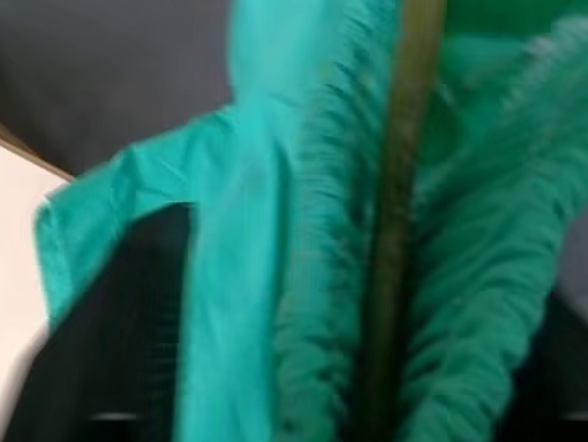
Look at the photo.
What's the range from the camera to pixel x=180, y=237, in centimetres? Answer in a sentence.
From where the picture was taken, pixel x=180, y=237 is about 7.4 centimetres away.
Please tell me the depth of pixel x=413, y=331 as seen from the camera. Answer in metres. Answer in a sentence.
From where the picture was taken, pixel x=413, y=331 is about 0.065 metres away.
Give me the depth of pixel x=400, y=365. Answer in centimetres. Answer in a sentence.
Looking through the camera, pixel x=400, y=365 is about 6.5 centimetres away.
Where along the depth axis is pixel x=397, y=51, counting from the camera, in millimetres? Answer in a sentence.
Pixel x=397, y=51 lies at roughly 70 millimetres from the camera.
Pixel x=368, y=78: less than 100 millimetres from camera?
yes
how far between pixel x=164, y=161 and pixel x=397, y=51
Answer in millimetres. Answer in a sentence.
Between pixel x=164, y=161 and pixel x=397, y=51, the distance is 87 millimetres.
